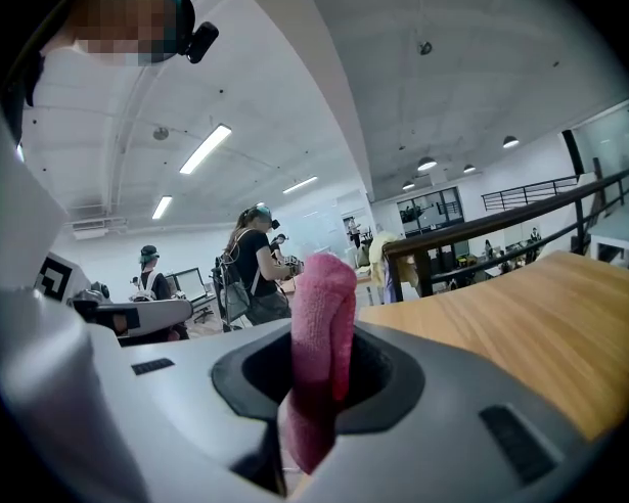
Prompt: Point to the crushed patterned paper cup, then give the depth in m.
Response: Crushed patterned paper cup not found.

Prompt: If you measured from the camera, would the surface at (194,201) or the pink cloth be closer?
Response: The pink cloth.

